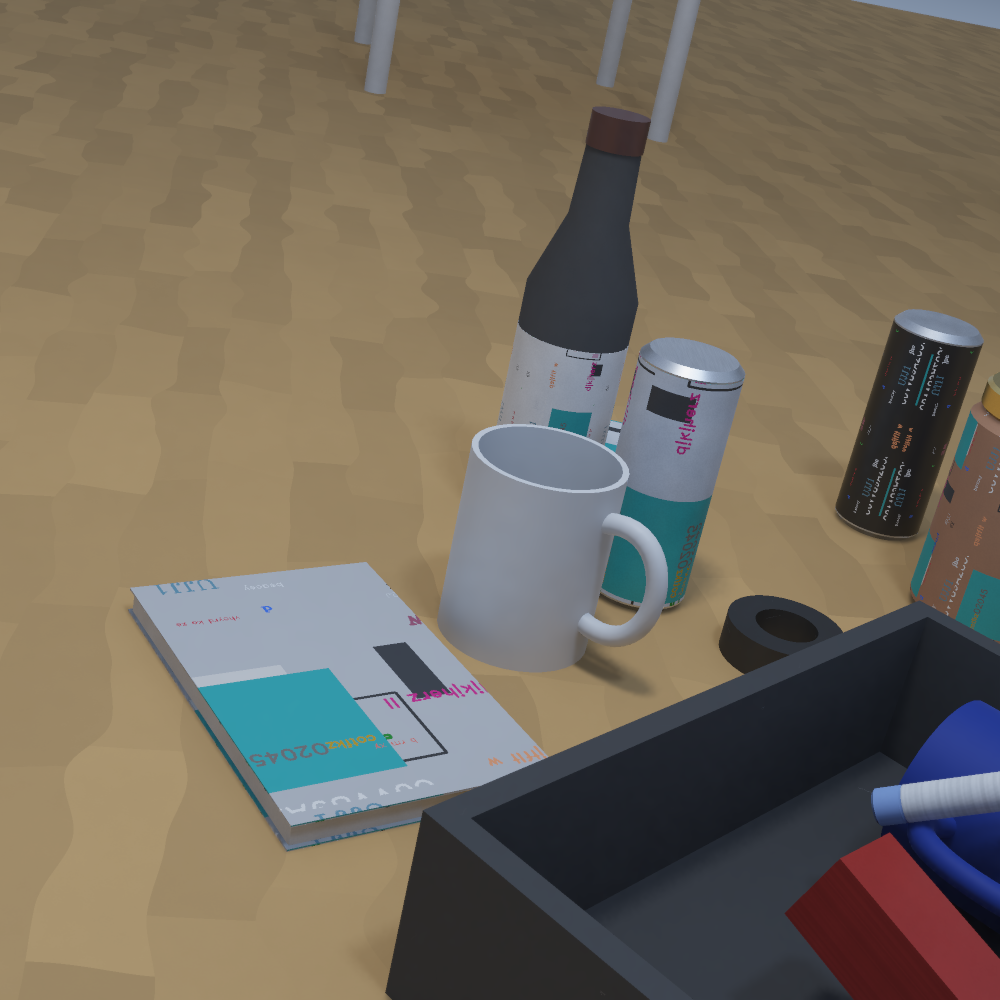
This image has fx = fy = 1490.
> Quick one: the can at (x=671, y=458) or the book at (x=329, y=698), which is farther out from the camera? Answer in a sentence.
Between the book at (x=329, y=698) and the can at (x=671, y=458), the more distant from the lens is the can.
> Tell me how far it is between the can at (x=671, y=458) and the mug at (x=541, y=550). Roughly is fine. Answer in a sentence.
Between the can at (x=671, y=458) and the mug at (x=541, y=550), the distance is 100 mm.
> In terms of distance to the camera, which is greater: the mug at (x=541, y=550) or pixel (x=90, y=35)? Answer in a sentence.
Depth comparison of the mug at (x=541, y=550) and pixel (x=90, y=35): the farther is pixel (x=90, y=35).
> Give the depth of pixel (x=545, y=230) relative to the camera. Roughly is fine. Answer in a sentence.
Measured from the camera, pixel (x=545, y=230) is 1444 mm away.
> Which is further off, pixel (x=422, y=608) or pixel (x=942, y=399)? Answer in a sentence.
From the camera's viewpoint, the farther of pixel (x=422, y=608) and pixel (x=942, y=399) is pixel (x=942, y=399).
